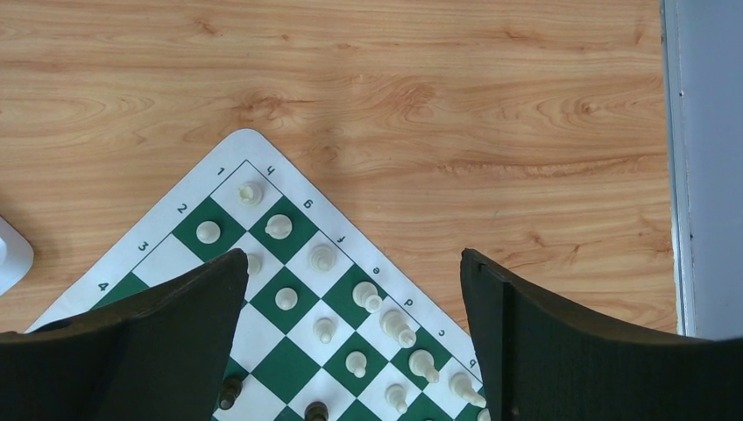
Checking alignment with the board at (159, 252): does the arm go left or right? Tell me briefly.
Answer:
The board lies to the gripper's left.
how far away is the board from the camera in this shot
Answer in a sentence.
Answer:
The range from the camera to the board is 26.6 centimeters.
